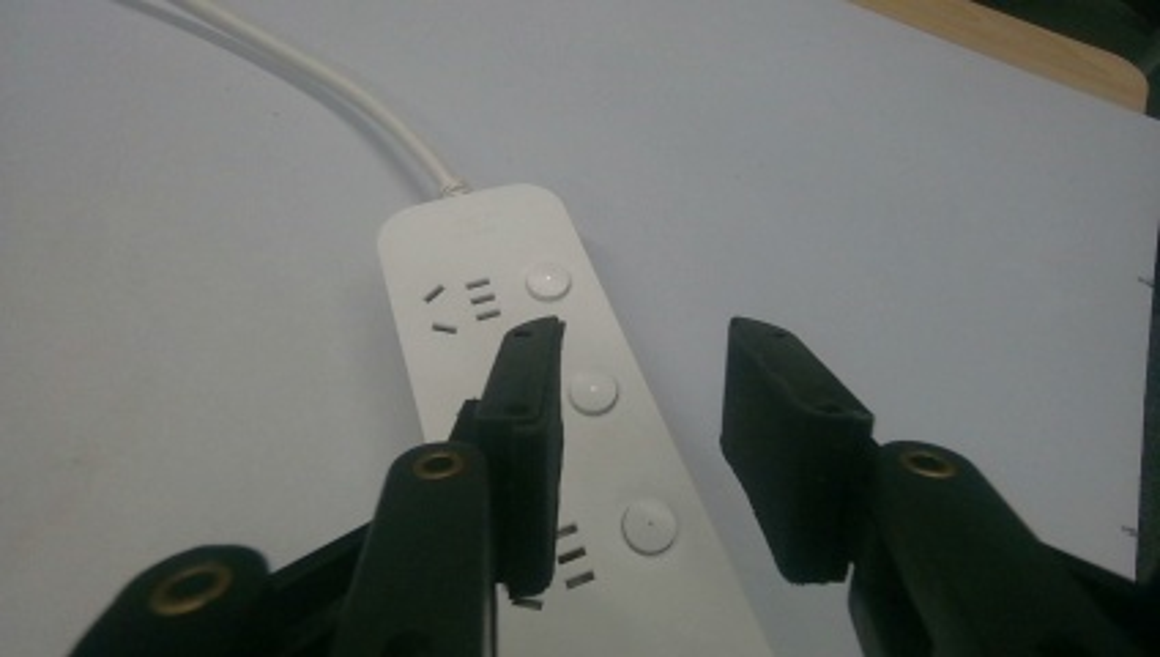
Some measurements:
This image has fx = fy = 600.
Would the round button near (x=649, y=521) go between two walls 2.6 centimeters apart? Write 1 for yes and 0 for no.
Answer:
1
